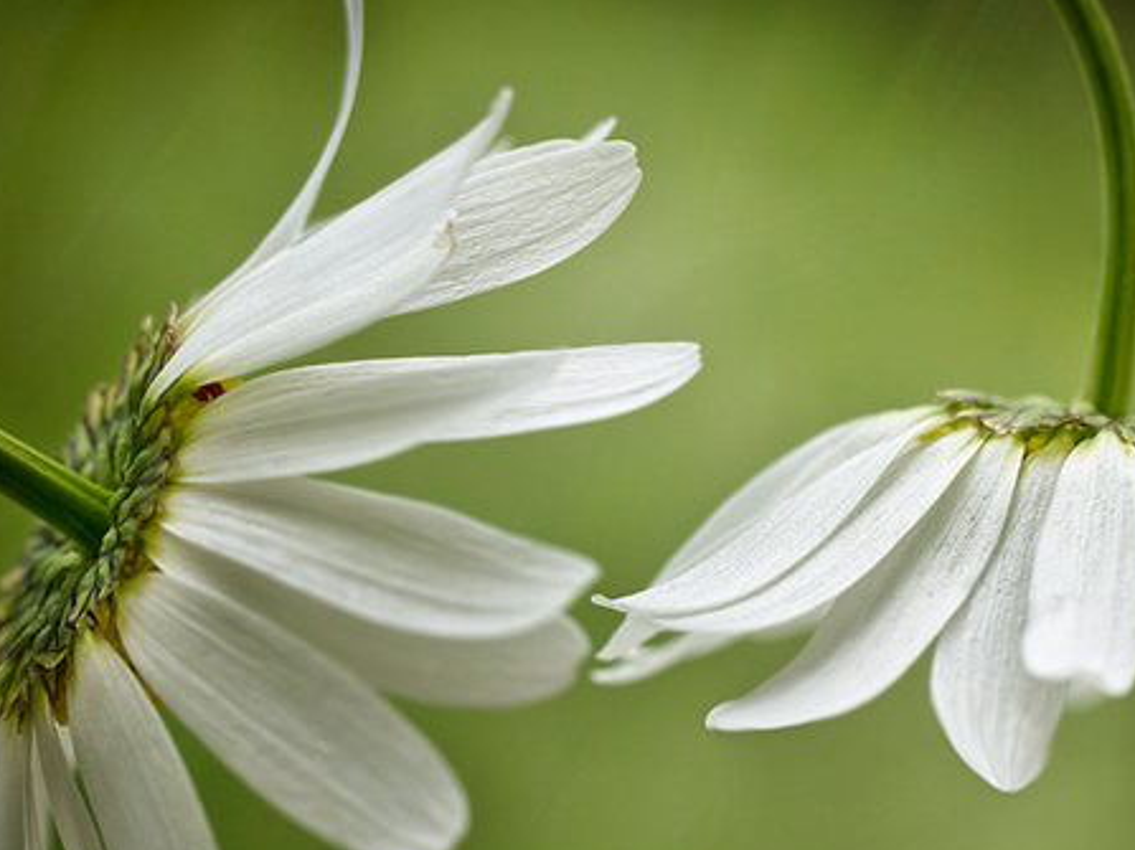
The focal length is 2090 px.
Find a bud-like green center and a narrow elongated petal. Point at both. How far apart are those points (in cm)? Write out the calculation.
Bud-like green center: at (69, 564), depth ≈ 9.8 cm
Narrow elongated petal: at (420, 404), depth ≈ 8.6 cm
Offset across the image ≈ 1.9 cm
Depth offset = 9.8 - 8.6 = 1.2 cm
Total distance = √(offset across the image² + depth offset²) = √(1.9² + 1.2²) = 2.2 cm
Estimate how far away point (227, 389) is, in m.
0.09
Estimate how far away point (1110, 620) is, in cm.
9.0
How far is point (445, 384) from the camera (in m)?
0.09
